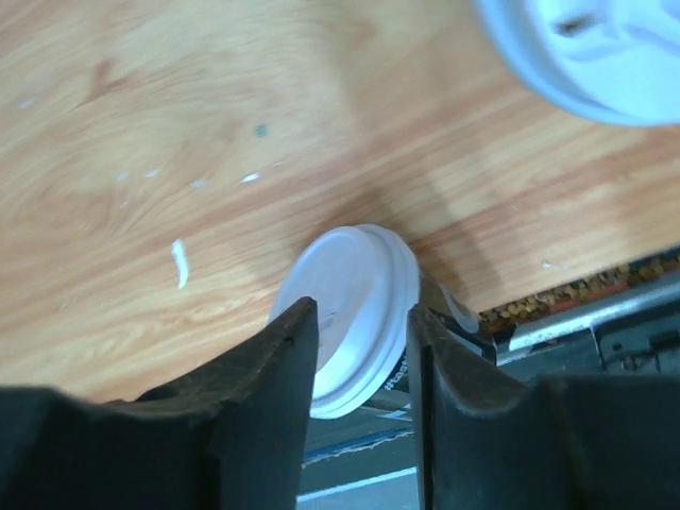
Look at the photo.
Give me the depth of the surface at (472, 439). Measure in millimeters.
Approx. 48mm
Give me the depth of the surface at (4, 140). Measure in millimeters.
Approx. 217mm
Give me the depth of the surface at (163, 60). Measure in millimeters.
Approx. 190mm
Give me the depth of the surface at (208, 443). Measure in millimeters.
Approx. 63mm
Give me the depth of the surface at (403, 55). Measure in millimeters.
Approx. 182mm
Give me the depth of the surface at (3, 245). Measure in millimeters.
Approx. 256mm
